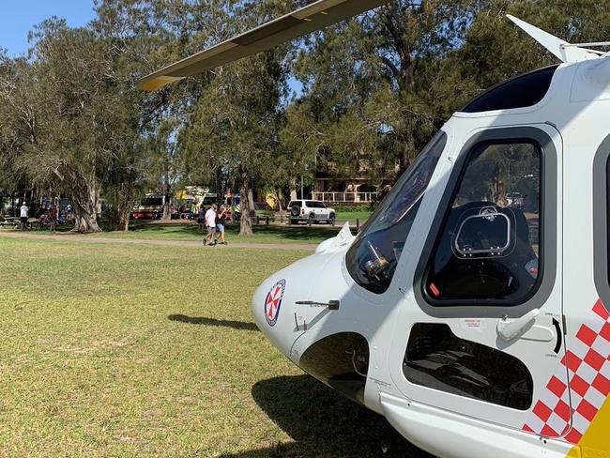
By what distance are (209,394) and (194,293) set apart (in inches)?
226

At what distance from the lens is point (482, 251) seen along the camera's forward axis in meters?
2.78

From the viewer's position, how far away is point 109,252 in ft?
63.2

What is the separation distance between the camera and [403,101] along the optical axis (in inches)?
871

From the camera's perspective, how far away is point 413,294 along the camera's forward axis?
292 centimetres

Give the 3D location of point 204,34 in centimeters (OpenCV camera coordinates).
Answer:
(-504, -972, 2764)

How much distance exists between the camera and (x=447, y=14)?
23.5 m

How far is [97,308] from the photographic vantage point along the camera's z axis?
9148mm

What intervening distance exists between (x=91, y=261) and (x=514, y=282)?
1550 cm

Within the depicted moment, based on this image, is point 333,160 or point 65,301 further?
point 333,160

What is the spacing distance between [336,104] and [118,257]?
454 inches

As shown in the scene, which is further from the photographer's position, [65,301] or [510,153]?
[65,301]

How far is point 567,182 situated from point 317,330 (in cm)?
173

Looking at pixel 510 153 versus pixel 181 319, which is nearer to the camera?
pixel 510 153

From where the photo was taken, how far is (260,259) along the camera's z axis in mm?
17109

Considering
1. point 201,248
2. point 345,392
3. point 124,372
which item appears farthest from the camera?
point 201,248

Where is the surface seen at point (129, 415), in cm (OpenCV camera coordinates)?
(-147, 156, 464)

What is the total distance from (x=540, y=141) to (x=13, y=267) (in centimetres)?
1486

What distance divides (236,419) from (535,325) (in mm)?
2882

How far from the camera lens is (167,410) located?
15.6ft

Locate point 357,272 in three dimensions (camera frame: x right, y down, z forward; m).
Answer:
(0.32, 0.27, 3.42)

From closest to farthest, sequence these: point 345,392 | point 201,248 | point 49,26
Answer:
point 345,392 < point 201,248 < point 49,26

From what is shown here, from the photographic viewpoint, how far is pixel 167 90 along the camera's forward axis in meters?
32.1
